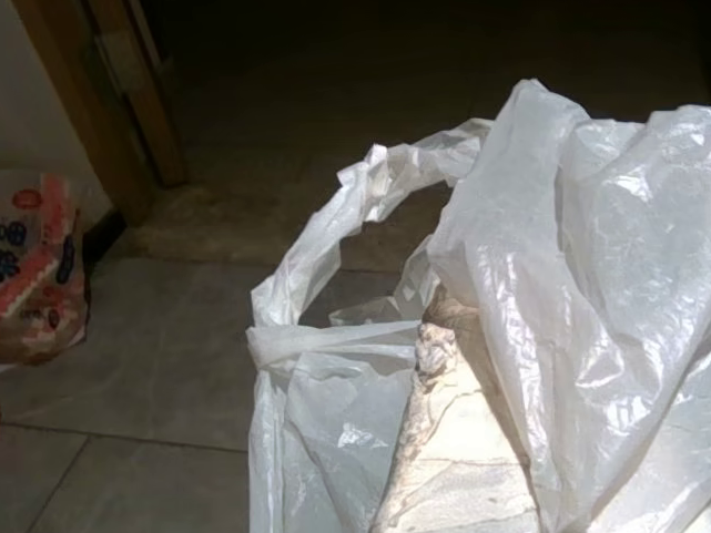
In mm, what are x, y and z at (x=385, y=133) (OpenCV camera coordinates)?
(67, -277, 1524)

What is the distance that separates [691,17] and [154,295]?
1473mm

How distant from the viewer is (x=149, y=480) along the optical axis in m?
0.938

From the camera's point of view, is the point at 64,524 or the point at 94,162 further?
the point at 94,162

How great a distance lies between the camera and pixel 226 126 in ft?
5.427

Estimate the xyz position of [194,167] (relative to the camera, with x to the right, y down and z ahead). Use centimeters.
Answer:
(-32.1, -19.9, 153.1)

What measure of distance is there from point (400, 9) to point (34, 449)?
1521mm

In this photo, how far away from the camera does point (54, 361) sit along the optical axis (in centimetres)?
114.4

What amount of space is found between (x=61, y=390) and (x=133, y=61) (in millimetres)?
572

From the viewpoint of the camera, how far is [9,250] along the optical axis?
1090 mm

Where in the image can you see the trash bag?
(682,350)

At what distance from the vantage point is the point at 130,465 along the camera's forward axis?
0.964m

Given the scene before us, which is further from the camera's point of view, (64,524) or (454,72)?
(454,72)

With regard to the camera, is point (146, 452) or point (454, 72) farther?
point (454, 72)

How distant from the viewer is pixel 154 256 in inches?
51.67

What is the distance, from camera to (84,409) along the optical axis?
3.470 feet

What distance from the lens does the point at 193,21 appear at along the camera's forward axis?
2159 mm

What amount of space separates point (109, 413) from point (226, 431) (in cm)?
18.3
